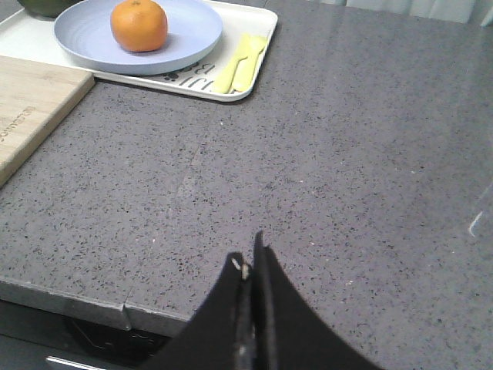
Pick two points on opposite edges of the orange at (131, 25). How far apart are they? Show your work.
Real size: about 7.2 cm
Edge pixels: (111, 25), (167, 25)
Size in the image = 167 - 111 = 56 px
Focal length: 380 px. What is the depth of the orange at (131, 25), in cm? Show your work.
Depth = focal length * real size / size in the image = 380 * 7.2 / 56 = 48.9 cm
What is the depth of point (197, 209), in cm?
34.6
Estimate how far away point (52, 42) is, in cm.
54.5
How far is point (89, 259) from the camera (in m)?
0.307
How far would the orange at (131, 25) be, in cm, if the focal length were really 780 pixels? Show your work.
Depth = focal length * real size / size in the image = 780 * 7.2 / 56 = 100.3 cm
